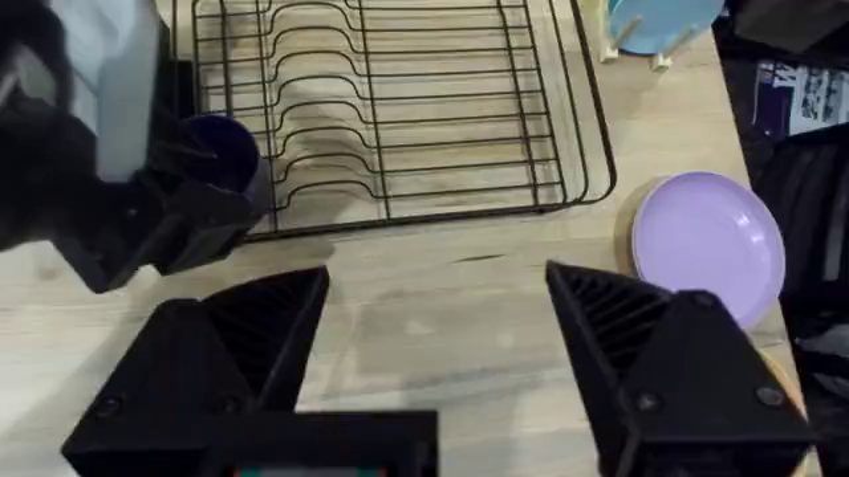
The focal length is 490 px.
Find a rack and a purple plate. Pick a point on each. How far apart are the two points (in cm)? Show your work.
Rack: at (397, 107), depth ≈ 53.2 cm
Purple plate: at (702, 245), depth ≈ 54.0 cm
Offset across the image ≈ 37.2 cm
Depth offset = 54.0 - 53.2 = 0.8 cm
Straight-line distance = sqrt(offset across the image^2 + depth offset^2) = sqrt(37.2^2 + 0.8^2) = 37.2 cm
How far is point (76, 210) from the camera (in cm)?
21.4
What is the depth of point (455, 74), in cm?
55.2
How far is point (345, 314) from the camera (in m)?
0.477
